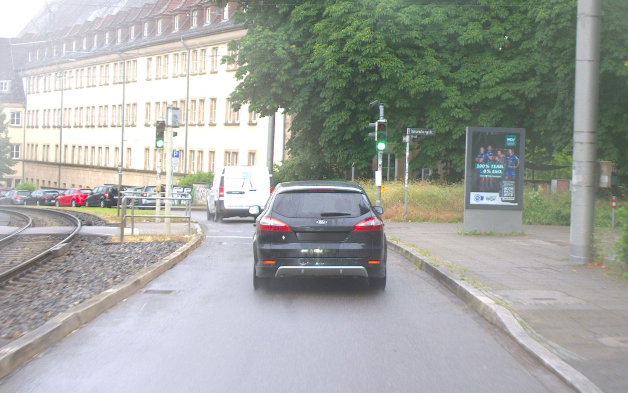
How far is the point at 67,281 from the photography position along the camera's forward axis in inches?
669

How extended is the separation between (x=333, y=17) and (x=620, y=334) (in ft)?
139

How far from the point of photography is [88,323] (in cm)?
1245

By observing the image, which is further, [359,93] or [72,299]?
[359,93]

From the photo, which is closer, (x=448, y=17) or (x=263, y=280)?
(x=263, y=280)

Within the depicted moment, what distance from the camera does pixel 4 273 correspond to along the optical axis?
1940 cm

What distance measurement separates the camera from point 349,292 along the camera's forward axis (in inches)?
646

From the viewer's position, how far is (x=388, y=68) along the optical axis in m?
49.5

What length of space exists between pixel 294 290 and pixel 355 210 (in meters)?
1.27

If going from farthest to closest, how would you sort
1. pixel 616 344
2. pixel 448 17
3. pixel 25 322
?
pixel 448 17, pixel 25 322, pixel 616 344

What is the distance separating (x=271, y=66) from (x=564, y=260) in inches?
1396

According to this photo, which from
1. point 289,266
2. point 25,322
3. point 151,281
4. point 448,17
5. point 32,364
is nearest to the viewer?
point 32,364

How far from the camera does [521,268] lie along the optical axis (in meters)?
18.5

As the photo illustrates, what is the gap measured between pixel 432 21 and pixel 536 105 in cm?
528

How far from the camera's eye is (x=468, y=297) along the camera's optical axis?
52.0 ft

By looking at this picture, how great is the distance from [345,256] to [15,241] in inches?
520

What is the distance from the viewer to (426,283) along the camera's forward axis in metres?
17.7

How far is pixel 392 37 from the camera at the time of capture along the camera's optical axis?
49.0 m

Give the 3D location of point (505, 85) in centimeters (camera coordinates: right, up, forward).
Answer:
(741, 428, 4881)

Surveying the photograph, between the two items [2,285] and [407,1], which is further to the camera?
[407,1]

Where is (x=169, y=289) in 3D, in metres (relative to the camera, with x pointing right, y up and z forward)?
(-1.88, -1.20, 16.49)

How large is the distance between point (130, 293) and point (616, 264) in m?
7.98

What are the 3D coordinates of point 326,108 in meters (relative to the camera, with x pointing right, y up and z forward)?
(0.55, 3.76, 54.47)
